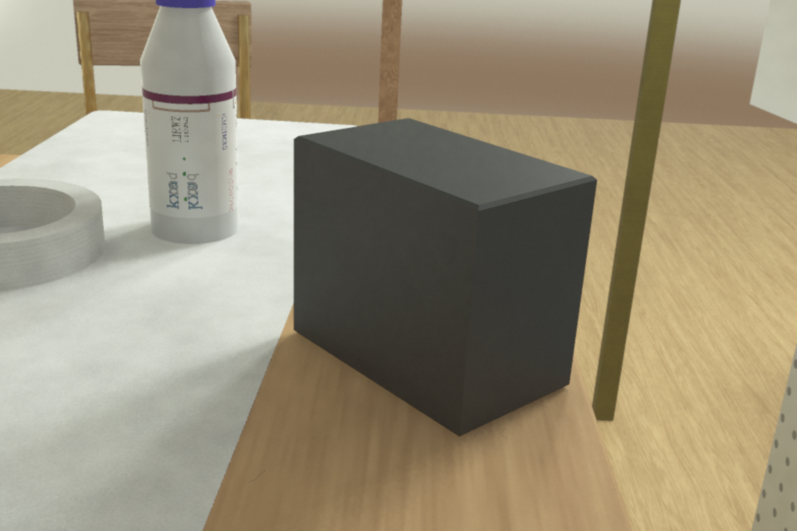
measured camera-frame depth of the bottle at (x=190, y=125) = 46.8 cm
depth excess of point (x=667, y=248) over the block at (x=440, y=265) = 286.7 cm
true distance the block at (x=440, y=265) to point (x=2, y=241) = 22.5 cm
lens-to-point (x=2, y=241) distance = 42.1 cm
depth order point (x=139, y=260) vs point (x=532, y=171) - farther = point (x=139, y=260)
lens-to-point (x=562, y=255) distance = 33.7 cm
